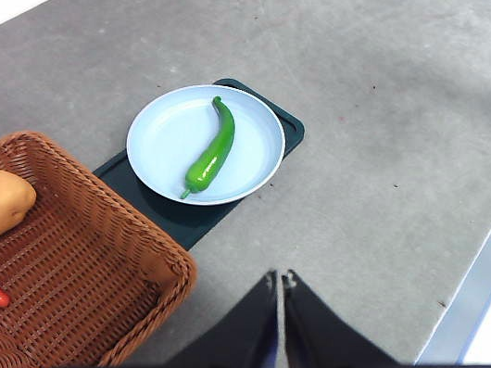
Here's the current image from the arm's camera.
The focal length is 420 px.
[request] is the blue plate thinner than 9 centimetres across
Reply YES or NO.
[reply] NO.
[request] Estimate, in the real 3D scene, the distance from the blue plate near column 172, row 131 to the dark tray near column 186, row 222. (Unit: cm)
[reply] 14.6 centimetres.
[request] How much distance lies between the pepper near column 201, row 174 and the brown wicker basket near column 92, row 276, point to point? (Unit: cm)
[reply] 16.5 centimetres.
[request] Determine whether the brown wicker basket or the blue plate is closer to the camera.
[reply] The brown wicker basket.
